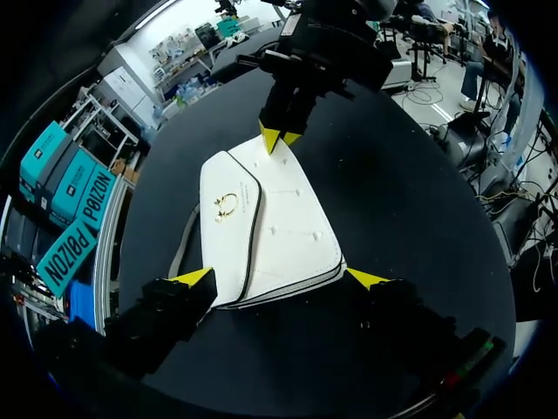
I need to know which is nearer the camera, pixel 179,218 or pixel 309,257.
Pixel 309,257.
Identify whichever of pixel 262,89 and pixel 292,205 lies farther from the camera.
Pixel 262,89.
Which is the closer of the two, pixel 278,350 or pixel 357,109?
Pixel 278,350.
So is pixel 261,309 further from the camera than 11 cm, would you say? (Y/N)
Y.
how far pixel 278,350 from pixel 262,89
53.0 cm.
